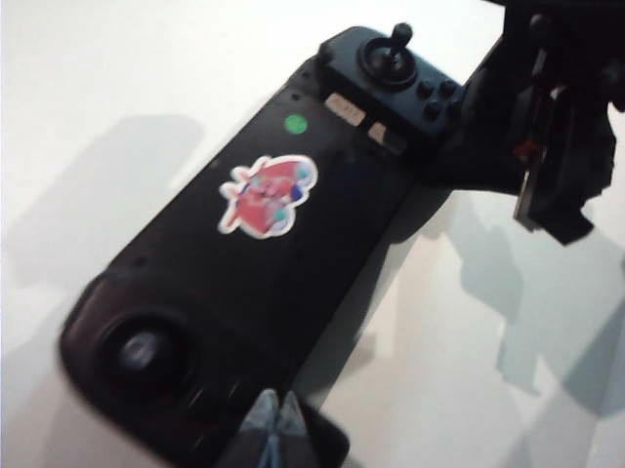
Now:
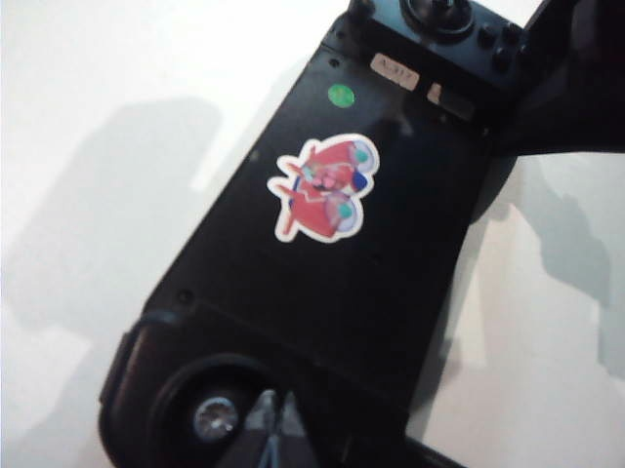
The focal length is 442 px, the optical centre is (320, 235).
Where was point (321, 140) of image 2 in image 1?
[272, 158]
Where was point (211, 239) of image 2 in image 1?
[168, 223]
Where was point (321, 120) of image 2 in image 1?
[275, 142]
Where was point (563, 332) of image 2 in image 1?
[468, 342]
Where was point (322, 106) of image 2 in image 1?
[278, 131]
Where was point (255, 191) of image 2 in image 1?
[209, 191]
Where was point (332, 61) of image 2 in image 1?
[294, 96]
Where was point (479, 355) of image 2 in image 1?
[388, 349]
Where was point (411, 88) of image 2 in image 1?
[356, 124]
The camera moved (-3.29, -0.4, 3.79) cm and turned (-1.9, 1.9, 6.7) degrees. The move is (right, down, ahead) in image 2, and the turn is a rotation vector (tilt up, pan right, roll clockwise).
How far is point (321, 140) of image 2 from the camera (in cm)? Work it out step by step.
In image 1: (272, 158)
Lens distortion: small
Corrected for the turn = (272, 158) rotated by (1.9, -1.9, -6.7) degrees = (247, 150)
Shift in x = 247 - 321 = -74 px
Pixels from centre = 247 - 320 = -73 px
Depth = (focal length · move right - pixels from centre · move ahead) / shift = (442 · (-3.29) - (-73) · 3.79) / (-74) = (-1454.18 - (-276.67)) / (-74) = -1177.51 / (-74) = 15.9 cm
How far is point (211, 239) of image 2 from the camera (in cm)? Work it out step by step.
In image 1: (168, 223)
Lens distortion: small
Corrected for the turn = (168, 223) rotated by (1.9, -1.9, -6.7) degrees = (150, 227)
Shift in x = 150 - 211 = -61 px
Pixels from centre = 150 - 320 = -170 px
Depth = (focal length · move right - pixels from centre · move ahead) / shift = (442 · (-3.29) - (-170) · 3.79) / (-61) = (-1454.18 - (-644.3)) / (-61) = -809.88 / (-61) = 13.3 cm
